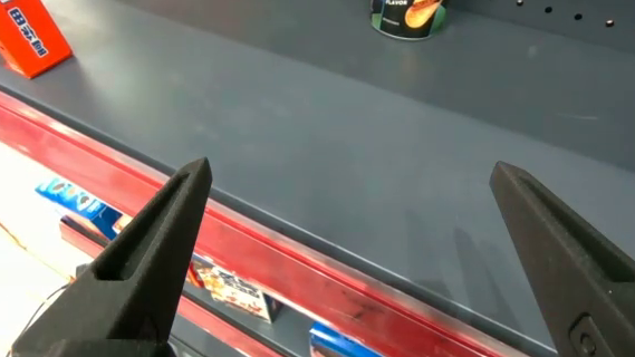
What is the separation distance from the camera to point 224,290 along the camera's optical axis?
0.53 meters

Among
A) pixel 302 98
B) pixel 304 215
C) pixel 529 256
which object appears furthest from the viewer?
pixel 302 98

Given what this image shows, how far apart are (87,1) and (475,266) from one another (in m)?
0.40

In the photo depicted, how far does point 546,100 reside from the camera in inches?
11.36

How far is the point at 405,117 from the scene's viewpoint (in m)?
0.27

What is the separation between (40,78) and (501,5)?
0.40 m

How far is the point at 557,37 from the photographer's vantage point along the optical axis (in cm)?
33.9

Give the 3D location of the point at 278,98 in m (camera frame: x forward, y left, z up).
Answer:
(0.279, 0.029, 0.061)

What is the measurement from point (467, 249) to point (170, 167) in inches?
7.51

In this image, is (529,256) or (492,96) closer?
(529,256)

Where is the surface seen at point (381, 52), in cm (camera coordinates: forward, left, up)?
(32.0, -5.7, 11.1)

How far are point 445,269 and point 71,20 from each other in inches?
14.67

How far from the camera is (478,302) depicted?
0.619ft

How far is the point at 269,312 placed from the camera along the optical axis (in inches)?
20.70

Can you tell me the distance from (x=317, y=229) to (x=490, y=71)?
21.6cm

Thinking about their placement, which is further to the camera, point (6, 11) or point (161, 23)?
point (161, 23)

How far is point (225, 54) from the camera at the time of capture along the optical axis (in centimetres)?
30.8

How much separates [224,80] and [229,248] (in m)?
0.14

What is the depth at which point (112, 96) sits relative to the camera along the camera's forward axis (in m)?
0.27

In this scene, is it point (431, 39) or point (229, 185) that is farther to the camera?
point (431, 39)

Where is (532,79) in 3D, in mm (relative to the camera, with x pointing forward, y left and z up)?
(304, -184, 85)

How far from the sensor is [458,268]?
0.20 meters

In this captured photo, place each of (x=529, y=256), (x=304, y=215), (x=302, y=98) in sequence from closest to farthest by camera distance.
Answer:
(x=529, y=256) → (x=304, y=215) → (x=302, y=98)
